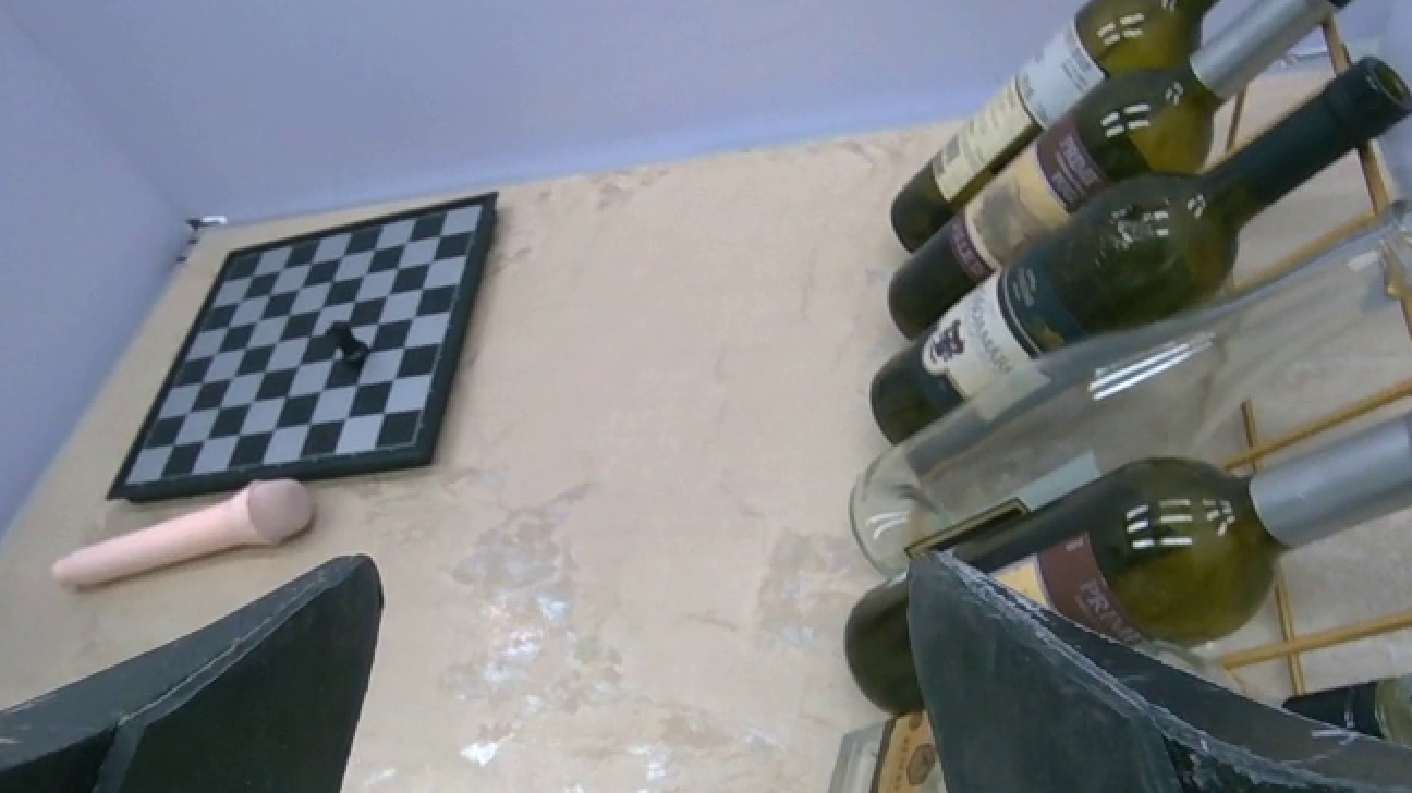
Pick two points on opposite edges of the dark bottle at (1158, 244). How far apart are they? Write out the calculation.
Real size ≈ 27.8 cm
Opposite edges: (870, 391), (1396, 123)
Apparent size = √((1396 − 870)² + (391 − 123)²) = 590 px
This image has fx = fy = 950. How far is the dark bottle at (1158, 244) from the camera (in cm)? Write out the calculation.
Depth = focal length × real size ÷ apparent size = 950 × 27.8 ÷ 590 = 44.8 cm
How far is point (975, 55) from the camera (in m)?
0.786
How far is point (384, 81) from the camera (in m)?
0.917
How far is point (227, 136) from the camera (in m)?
1.010
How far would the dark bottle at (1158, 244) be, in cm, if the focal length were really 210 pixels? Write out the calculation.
Depth = focal length × real size ÷ apparent size = 210 × 27.8 ÷ 590 = 9.9 cm
